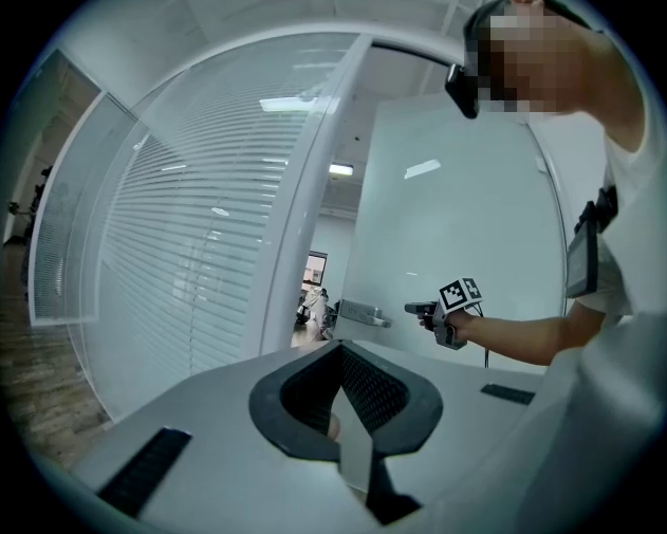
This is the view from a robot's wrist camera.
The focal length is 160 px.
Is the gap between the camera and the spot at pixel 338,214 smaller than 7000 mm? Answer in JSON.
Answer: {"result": true}
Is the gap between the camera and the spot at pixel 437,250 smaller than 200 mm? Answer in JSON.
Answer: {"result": false}
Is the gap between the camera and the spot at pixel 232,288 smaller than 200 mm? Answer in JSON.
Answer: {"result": false}
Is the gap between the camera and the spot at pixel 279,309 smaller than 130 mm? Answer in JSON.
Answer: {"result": false}
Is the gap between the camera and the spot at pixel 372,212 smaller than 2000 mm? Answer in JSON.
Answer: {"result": true}
